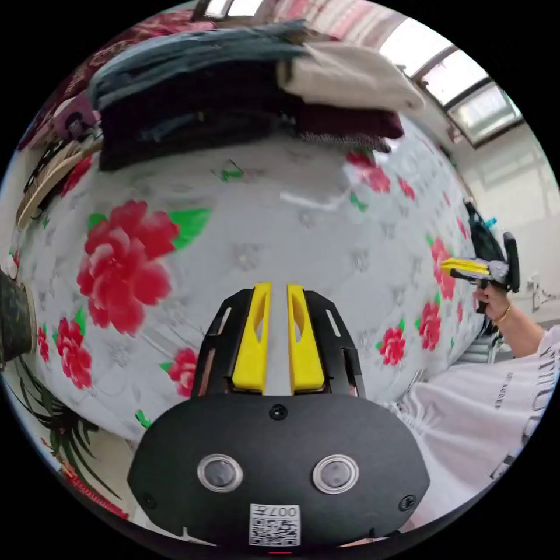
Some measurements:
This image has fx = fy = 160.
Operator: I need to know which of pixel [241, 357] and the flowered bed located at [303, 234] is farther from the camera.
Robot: flowered bed located at [303, 234]
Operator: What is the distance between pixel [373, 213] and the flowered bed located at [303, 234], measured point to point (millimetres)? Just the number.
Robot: 181
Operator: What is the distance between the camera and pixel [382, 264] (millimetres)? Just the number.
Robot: 279
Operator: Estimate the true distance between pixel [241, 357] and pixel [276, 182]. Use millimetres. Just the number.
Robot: 268
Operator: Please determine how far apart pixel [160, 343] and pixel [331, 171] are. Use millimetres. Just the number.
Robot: 421
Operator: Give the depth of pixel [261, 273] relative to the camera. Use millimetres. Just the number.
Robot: 217
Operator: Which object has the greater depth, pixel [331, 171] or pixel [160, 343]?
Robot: pixel [331, 171]
